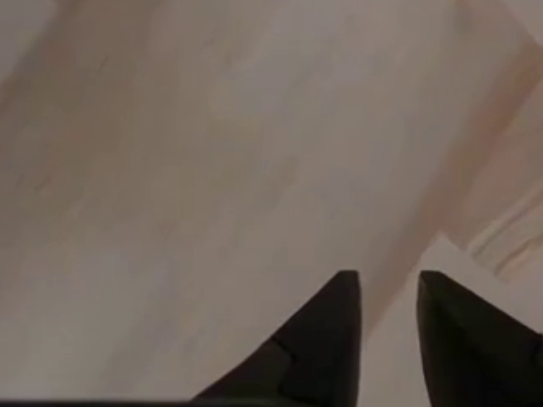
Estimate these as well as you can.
Question: Checking: how far is the point at x=154, y=77 from my camera right now? [mm]
Answer: ~159 mm.

Question: I'm checking: the point at x=184, y=152 further than 300 mm from the camera? True or false?
Answer: False.

Question: I'm wondering how far the point at x=131, y=50 is from the point at x=229, y=184. [mm]
Answer: ~47 mm.

Question: Tell me the distance between the point at x=184, y=152 and the point at x=451, y=142. [mm]
Answer: ~94 mm.

Question: How far is the point at x=154, y=77 to the point at x=37, y=134? [mm]
Answer: ~34 mm.

Question: For this image, determine the depth of the point at x=229, y=184. [mm]
Answer: ~171 mm.

Question: distance from camera to the point at x=37, y=134? [mm]
Answer: ~154 mm.

Question: When you look at this photo, can you tell me which of the two, the point at x=131, y=50 or the point at x=451, y=142, is positioned farther away from the camera that took it?
Answer: The point at x=451, y=142.

